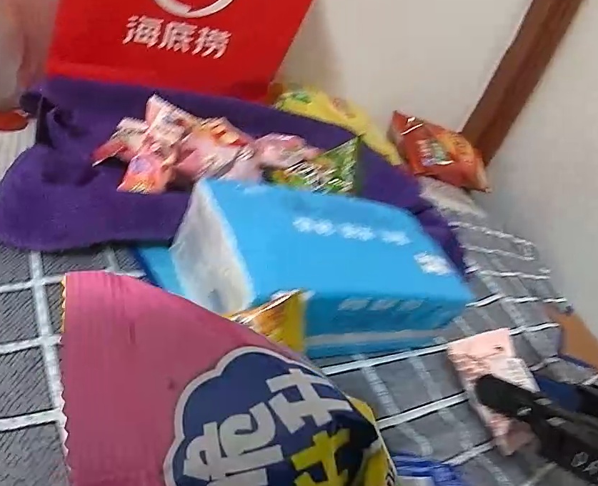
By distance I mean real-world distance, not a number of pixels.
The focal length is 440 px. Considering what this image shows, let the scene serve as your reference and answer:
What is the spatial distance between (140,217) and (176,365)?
0.173 meters

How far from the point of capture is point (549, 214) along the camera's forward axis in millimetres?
672

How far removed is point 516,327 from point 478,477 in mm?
202

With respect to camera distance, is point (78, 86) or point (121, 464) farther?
point (78, 86)

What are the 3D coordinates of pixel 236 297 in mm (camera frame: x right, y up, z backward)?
(-26, -23, -181)

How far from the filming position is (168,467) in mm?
60

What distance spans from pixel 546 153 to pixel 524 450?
60.1cm

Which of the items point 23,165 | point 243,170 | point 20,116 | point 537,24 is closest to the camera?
point 23,165

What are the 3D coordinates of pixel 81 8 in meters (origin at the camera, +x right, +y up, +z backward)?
(-0.177, 0.219, -0.314)

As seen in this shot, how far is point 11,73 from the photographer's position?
31.9 cm

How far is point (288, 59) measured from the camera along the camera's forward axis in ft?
1.847

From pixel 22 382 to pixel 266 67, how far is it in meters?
0.372

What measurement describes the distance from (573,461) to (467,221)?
402mm

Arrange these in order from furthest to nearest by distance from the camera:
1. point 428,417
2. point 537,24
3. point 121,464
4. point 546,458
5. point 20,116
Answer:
point 537,24 > point 20,116 > point 428,417 > point 546,458 > point 121,464

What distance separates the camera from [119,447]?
0.196 ft

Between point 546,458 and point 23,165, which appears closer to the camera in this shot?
point 546,458

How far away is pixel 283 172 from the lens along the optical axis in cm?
36.8

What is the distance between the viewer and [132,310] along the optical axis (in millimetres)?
75

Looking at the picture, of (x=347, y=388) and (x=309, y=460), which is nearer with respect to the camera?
(x=309, y=460)

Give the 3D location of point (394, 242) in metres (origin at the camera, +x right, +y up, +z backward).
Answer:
(0.055, 0.001, -0.252)

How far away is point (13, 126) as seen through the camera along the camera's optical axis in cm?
31.3

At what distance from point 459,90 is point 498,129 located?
0.103 m

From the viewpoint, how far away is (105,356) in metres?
0.067
